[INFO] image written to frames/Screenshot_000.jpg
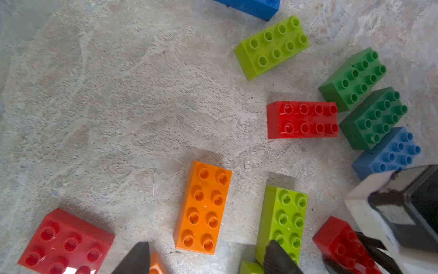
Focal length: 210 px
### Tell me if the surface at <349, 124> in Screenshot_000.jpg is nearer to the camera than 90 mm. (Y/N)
N

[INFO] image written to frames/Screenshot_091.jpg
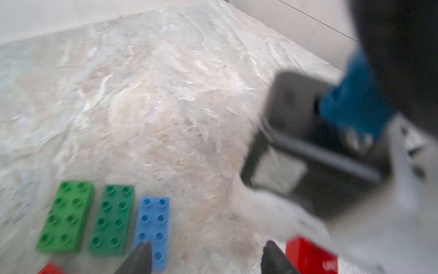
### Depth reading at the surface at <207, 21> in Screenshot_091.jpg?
Depth: 532 mm.

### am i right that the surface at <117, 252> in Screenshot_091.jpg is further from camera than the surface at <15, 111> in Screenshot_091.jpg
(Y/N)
N

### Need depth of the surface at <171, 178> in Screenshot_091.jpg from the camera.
I'd say 261 mm.

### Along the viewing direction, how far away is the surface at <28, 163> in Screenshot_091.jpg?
It's roughly 233 mm from the lens.

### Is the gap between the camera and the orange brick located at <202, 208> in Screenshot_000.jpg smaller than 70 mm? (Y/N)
N

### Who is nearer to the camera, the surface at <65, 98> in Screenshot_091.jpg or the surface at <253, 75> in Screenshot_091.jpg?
Closer: the surface at <65, 98> in Screenshot_091.jpg

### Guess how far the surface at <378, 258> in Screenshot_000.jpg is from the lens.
Maybe 189 mm.

